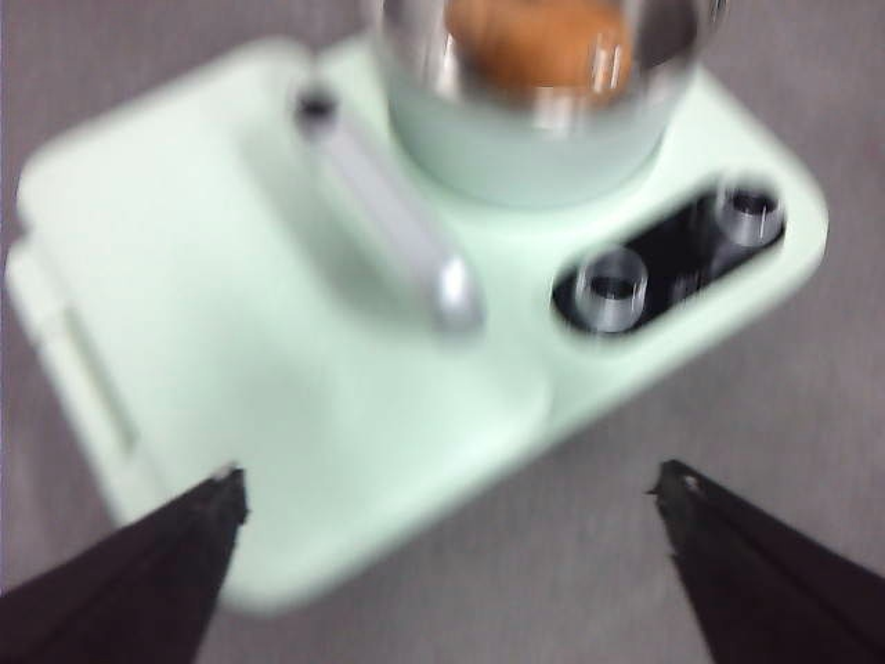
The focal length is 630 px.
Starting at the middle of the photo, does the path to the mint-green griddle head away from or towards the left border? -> Towards.
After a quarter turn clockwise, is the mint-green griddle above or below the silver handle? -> Above.
